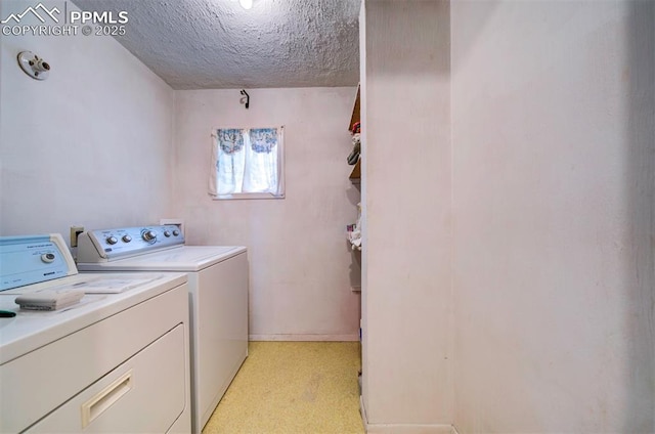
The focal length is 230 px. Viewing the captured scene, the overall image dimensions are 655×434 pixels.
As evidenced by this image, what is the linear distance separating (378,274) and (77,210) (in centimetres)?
180

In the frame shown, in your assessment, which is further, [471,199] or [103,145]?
[103,145]

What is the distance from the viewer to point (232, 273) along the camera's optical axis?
164 centimetres

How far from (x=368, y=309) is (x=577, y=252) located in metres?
0.83

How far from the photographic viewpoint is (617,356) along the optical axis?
50cm

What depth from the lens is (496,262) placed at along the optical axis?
86cm

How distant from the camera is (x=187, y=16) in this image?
1.44 meters

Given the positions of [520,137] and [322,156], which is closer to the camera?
[520,137]

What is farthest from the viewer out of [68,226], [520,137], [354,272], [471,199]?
[354,272]

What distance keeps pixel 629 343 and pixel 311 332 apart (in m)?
2.07

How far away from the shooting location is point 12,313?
0.62m

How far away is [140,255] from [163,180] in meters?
0.92

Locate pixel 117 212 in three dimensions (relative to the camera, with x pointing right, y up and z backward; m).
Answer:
(-1.50, 0.03, -1.65)

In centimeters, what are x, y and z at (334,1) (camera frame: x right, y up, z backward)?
(4, 127, -137)

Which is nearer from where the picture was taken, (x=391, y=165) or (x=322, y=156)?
(x=391, y=165)

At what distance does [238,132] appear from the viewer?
2.24 meters

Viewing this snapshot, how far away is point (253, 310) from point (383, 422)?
4.77 feet

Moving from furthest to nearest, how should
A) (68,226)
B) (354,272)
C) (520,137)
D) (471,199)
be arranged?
1. (354,272)
2. (68,226)
3. (471,199)
4. (520,137)

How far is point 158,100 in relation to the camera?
80.7 inches

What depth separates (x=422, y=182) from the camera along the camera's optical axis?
119cm

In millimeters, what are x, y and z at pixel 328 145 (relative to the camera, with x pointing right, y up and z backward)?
(5, 690, -2238)

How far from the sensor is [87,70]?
4.72 ft

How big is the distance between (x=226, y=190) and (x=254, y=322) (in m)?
1.30
